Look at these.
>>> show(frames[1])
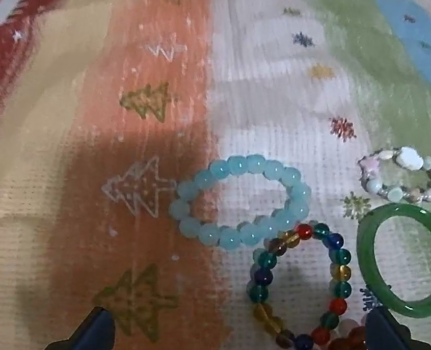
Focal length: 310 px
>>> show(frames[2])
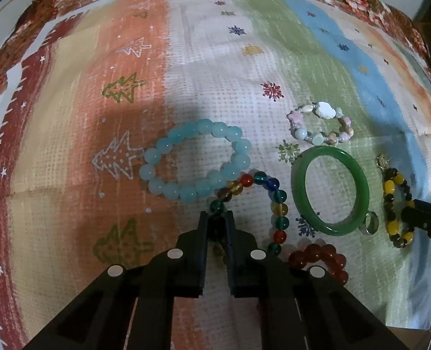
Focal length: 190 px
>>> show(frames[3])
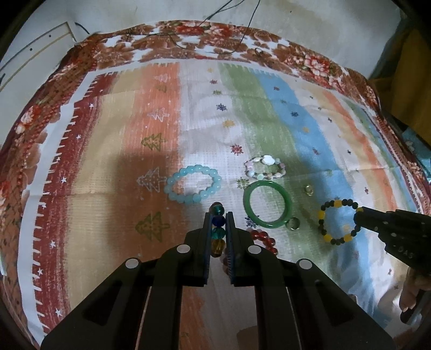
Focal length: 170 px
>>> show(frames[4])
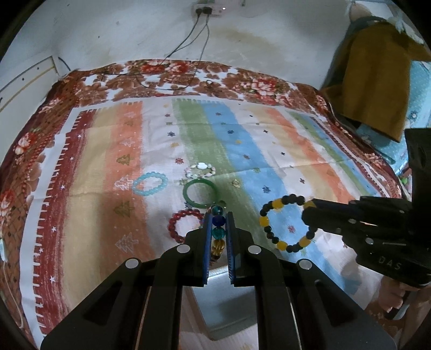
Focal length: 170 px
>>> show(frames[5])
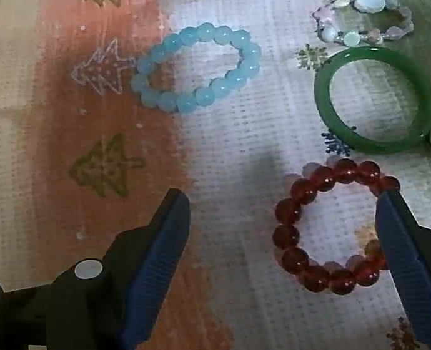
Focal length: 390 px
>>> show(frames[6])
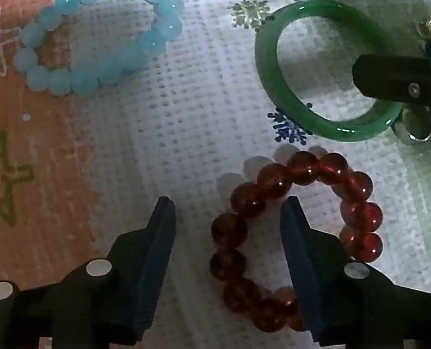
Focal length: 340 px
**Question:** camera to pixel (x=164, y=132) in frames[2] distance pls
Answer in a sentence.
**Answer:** Measured from the camera, pixel (x=164, y=132) in frames[2] is 13.7 cm away.

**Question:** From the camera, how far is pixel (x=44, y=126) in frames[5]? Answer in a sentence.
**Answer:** Pixel (x=44, y=126) in frames[5] is at a depth of 21.6 cm.

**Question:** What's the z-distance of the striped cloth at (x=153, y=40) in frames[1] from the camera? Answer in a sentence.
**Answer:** The range from the camera to the striped cloth at (x=153, y=40) in frames[1] is 25.5 cm.

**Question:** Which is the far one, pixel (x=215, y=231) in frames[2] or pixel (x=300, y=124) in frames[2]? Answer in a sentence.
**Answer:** Of the pair pixel (x=215, y=231) in frames[2] and pixel (x=300, y=124) in frames[2], the one farther out is pixel (x=300, y=124) in frames[2].

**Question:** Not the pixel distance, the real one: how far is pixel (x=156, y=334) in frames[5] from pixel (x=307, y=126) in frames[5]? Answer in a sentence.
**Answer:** The real-world distance between pixel (x=156, y=334) in frames[5] and pixel (x=307, y=126) in frames[5] is approximately 13.8 cm.

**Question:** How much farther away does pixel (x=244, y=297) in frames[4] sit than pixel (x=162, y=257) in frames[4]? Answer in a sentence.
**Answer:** The depth of pixel (x=244, y=297) in frames[4] exceeds that of pixel (x=162, y=257) in frames[4] by 14.5 cm.

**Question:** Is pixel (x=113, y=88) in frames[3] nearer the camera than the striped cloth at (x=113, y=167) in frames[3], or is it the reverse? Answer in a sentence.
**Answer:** Comparing how far pixel (x=113, y=88) in frames[3] and the striped cloth at (x=113, y=167) in frames[3] are from the camera, the nearer is the striped cloth at (x=113, y=167) in frames[3].

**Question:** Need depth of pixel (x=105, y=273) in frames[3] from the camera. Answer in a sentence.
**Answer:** Relative to the camera, pixel (x=105, y=273) in frames[3] sits at a depth of 14.1 cm.

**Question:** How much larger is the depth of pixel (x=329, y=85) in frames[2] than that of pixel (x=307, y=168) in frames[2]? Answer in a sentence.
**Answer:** The distance from the camera to pixel (x=329, y=85) in frames[2] exceeds that to pixel (x=307, y=168) in frames[2] by 3.5 cm.

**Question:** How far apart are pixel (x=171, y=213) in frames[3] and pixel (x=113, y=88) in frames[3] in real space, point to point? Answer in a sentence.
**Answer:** The vector from pixel (x=171, y=213) in frames[3] to pixel (x=113, y=88) in frames[3] has a length of 35.2 cm.

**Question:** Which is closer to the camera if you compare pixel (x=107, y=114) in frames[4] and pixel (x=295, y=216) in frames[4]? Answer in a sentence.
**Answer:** Looking at pixel (x=107, y=114) in frames[4] and pixel (x=295, y=216) in frames[4], the camera sits closer to pixel (x=295, y=216) in frames[4].

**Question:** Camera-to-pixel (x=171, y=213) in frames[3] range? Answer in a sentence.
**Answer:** Along the camera's viewing axis, pixel (x=171, y=213) in frames[3] is 20.0 cm out.

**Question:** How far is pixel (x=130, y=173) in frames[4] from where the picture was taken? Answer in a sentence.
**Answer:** The z-distance from the camera to pixel (x=130, y=173) in frames[4] is 33.1 cm.

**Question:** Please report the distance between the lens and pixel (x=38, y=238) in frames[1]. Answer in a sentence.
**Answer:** From the lens, pixel (x=38, y=238) in frames[1] is about 15.7 cm away.

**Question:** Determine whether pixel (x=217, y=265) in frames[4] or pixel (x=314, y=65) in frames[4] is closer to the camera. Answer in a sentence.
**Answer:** Between pixel (x=314, y=65) in frames[4] and pixel (x=217, y=265) in frames[4], the nearer to the camera turns out to be pixel (x=217, y=265) in frames[4].

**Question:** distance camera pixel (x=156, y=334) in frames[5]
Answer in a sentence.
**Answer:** The z-distance from the camera to pixel (x=156, y=334) in frames[5] is 17.6 cm.

